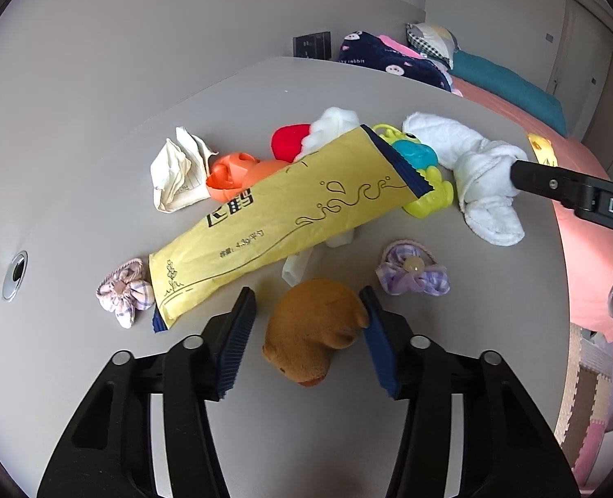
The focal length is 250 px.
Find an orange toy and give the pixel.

(233,177)

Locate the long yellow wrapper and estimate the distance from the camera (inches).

(282,218), 3.8 in

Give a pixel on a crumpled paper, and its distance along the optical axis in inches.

(180,173), 6.1 in

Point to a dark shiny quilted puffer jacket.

Not in frame.

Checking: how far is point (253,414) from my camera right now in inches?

3.7 in.

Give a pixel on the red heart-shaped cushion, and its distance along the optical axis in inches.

Not visible.

